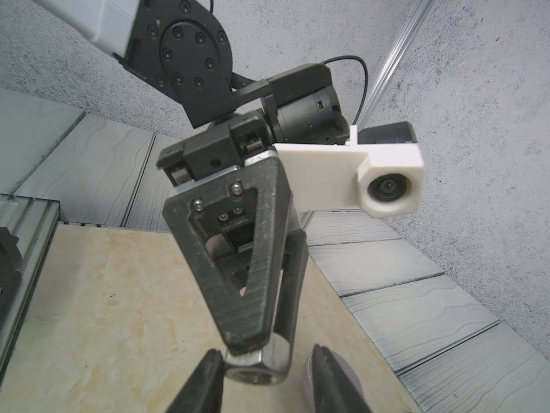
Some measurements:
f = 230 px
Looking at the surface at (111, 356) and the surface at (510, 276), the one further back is the surface at (510, 276).
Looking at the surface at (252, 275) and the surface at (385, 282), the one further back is the surface at (385, 282).
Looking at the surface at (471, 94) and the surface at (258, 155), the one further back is the surface at (471, 94).
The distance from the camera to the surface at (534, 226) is 46 centimeters.
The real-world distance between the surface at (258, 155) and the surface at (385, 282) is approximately 64 centimeters.
